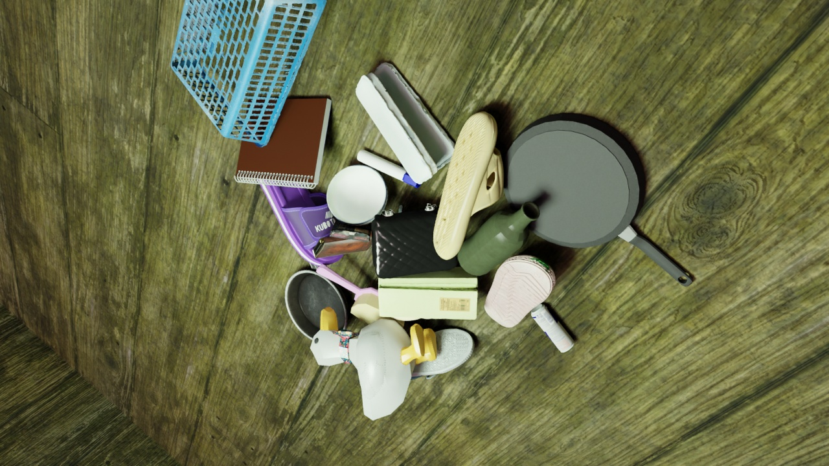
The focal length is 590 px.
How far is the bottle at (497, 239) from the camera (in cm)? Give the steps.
Edges: (465, 271), (535, 204)
Actual span across the line of sight ≈ 16.4 cm
Span in the image = √((535 - 465)² + (271 - 204)²) = 97 px
Distance from the camera = focal length × actual span / span in the image = 590 × 16.4 / 97 = 99.8 cm
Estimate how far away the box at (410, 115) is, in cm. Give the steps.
Edges: (367, 73), (436, 172)
Actual span across the line of sight ≈ 21.0 cm
Span in the image = √((436 - 367)² + (172 - 73)²) = 121 px
Distance from the camera = focal length × actual span / span in the image = 590 × 21.0 / 121 = 102.4 cm
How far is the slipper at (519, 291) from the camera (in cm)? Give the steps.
Edges: (545, 263), (491, 318)
Actual span across the line of sight ≈ 14.0 cm
Span in the image = √((545 - 491)² + (318 - 263)²) = 77 px
Distance from the camera = focal length × actual span / span in the image = 590 × 14.0 / 77 = 107.3 cm
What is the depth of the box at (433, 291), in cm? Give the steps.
Edges: (378, 295), (477, 293)
Actual span across the line of sight ≈ 19.0 cm
Span in the image = √((477 - 378)² + (295 - 293)²) = 99 px
Distance from the camera = focal length × actual span / span in the image = 590 × 19.0 / 99 = 113.2 cm
